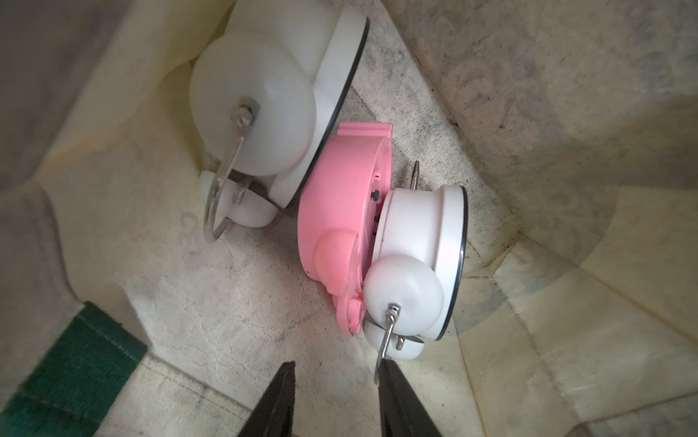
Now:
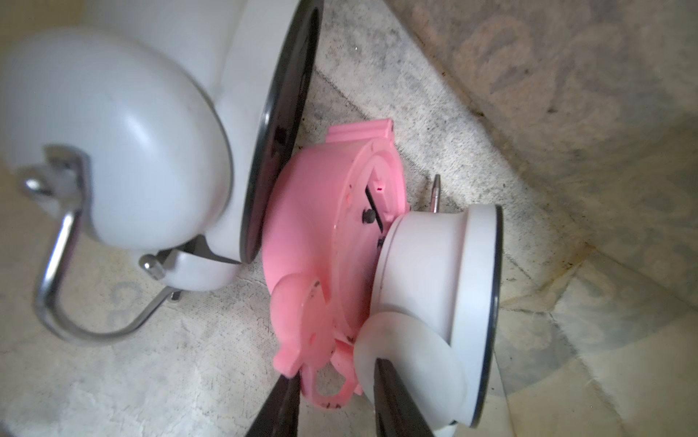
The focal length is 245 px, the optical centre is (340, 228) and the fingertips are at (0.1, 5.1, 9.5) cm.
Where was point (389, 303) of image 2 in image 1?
[391, 250]
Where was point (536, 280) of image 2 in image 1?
[483, 258]
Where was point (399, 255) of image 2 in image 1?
[397, 217]
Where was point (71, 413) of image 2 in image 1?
[162, 296]
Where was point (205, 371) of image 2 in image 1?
[243, 290]
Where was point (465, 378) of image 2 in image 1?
[443, 295]
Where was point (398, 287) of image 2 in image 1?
[397, 239]
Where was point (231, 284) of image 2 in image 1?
[262, 230]
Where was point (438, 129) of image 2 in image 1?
[424, 131]
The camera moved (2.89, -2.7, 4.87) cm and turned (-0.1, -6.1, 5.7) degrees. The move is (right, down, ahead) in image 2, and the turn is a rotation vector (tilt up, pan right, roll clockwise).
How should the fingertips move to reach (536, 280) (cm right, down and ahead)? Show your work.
Same point in image 1: (483, 258)
Lens distortion: small
Without the rotation = (483, 258) rotated by (0.1, 6.1, -5.7) degrees = (523, 243)
Disparity in y = 243 − 280 = -37 px
Pixels from centre = 243 − 228 = 15 px
Depth = (focal length × move down − pixels from centre × move ahead) / disparity = (245 × (-2.7) − 15 × 4.87) / (-37) = (-661.5 − 73.05) / (-37) = -734.55 / (-37) = 19.9 cm
Right of the camera ≈ 16.0 cm
Down from the camera ≈ 4.0 cm
From the fingertips = (right, down, depth) − fingertips = (16.0, 4.0, 19.9) − (0.1, 5.1, 9.5) = (15.9, -1.1, 10.4) cm
Would closing now pinch that exact spot? no
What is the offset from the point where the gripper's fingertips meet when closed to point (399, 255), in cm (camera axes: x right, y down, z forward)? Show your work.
Same point in image 1: (397, 217)
Lens distortion: small
Without the rotation = (397, 217) rotated by (0.1, 6.1, -5.7) degrees = (424, 209)
Disparity in y = 209 − 255 = -46 px
Pixels from centre = 209 − 228 = -19 px
Depth = (focal length × move down − pixels from centre × move ahead) / disparity = (245 × (-2.7) − (-19) × 4.87) / (-46) = (-661.5 − (-92.53)) / (-46) = -568.97 / (-46) = 12.4 cm
Right of the camera = (x − centre x) × depth / focal length = (399 − 340) × 12.4 / 245 = 3.0 cm
Down from the camera = (y − centre y) × depth / focal length = (255 − 228) × 12.4 / 245 = 1.4 cm
From the fingertips = (right, down, depth) − fingertips = (3.0, 1.4, 12.4) − (0.1, 5.1, 9.5) = (2.9, -3.7, 2.9) cm
Would closing now pinch that exact spot? no
